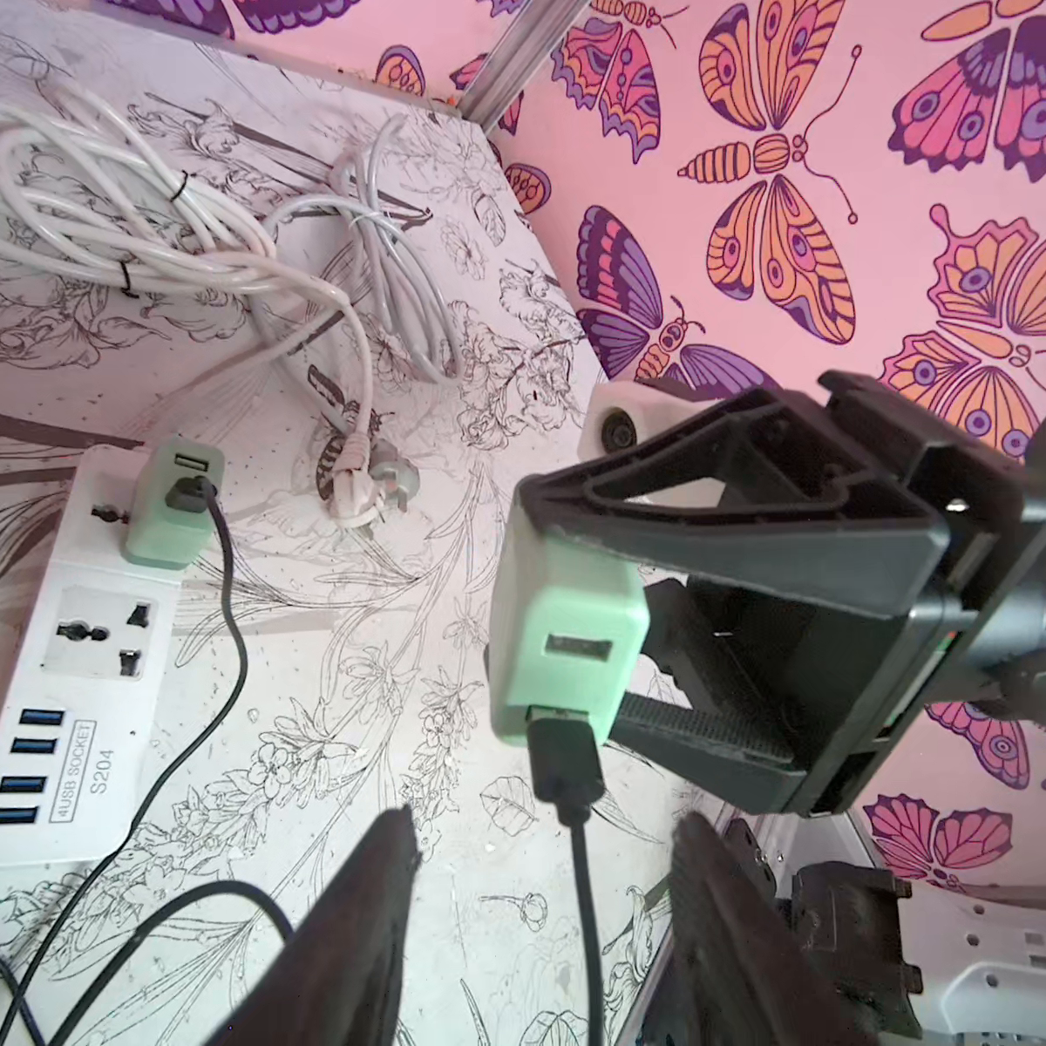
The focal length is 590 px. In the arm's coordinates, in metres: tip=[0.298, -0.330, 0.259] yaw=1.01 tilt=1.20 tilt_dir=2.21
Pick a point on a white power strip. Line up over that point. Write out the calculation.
White power strip: at (55, 800)
Where the gripper would land: (151, 894)
Offset right in the picture ≈ -0.047 m
Offset up in the picture ≈ 0.026 m
Picture right, in the arm's axes = (cos(yaw), sin(yaw)) = (cos(1.01), sin(1.01)) = (0.532, 0.847)
Picture up, in the arm's axes = (-sin(yaw), cos(yaw)) = (-0.847, 0.532)
Move = offset right · picture right + offset up · picture up = -0.047 · (0.532, 0.847) + 0.026 · (-0.847, 0.532) = (-0.047, -0.026) m
Target = tip + move = (0.298, -0.330) + (-0.047, -0.026) = (0.251, -0.356) m
Length of the move = √((-0.047)² + (-0.026)²) = 0.054 m
Lined up before moving (within 0.02 m)? 0.054 ≥ 0.02, so no
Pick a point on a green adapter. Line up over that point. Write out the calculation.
Green adapter: at (171, 525)
Where the gripper would land: (151, 894)
Offset right in the picture ≈ -0.049 m (measured parallel to the ground, though from here the point appears right of the landing spot)
Offset up in the picture ≈ 0.113 m
Picture right, in the arm's axes = (cos(yaw), sin(yaw)) = (cos(1.01), sin(1.01)) = (0.532, 0.847)
Picture up, in the arm's axes = (-sin(yaw), cos(yaw)) = (-0.847, 0.532)
Move = offset right · picture right + offset up · picture up = -0.049 · (0.532, 0.847) + 0.113 · (-0.847, 0.532) = (-0.122, 0.019) m
Target = tip + move = (0.298, -0.330) + (-0.122, 0.019) = (0.176, -0.311) m
Length of the move = √((-0.122)² + 0.019²) = 0.123 m
Lined up before moving (within 0.02 m)? 0.123 ≥ 0.02, so no
